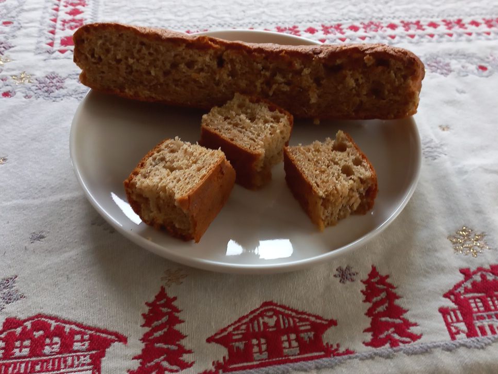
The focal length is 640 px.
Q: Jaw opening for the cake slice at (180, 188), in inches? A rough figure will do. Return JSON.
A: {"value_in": 2}
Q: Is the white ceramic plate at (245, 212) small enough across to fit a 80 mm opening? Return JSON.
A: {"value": false}
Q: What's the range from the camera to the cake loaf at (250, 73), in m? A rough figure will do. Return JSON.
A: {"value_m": 0.42}
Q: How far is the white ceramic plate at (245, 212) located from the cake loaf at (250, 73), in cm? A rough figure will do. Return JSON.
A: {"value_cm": 10}
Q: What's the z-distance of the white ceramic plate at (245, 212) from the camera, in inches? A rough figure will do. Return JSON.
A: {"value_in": 15}
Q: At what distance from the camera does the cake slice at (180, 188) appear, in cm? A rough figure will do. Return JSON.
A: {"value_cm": 35}
